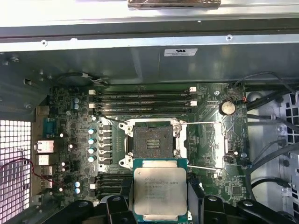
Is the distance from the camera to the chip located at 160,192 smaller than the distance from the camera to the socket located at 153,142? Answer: yes
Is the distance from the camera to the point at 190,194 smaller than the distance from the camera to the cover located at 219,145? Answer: yes
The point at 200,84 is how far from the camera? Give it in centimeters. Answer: About 28.4 centimeters from the camera.
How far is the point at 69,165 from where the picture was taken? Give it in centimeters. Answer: I'd say 27.5 centimeters.
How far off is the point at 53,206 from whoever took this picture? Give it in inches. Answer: Estimated at 10.5 inches.
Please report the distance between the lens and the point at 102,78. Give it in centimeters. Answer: The depth is 26.5 centimeters.
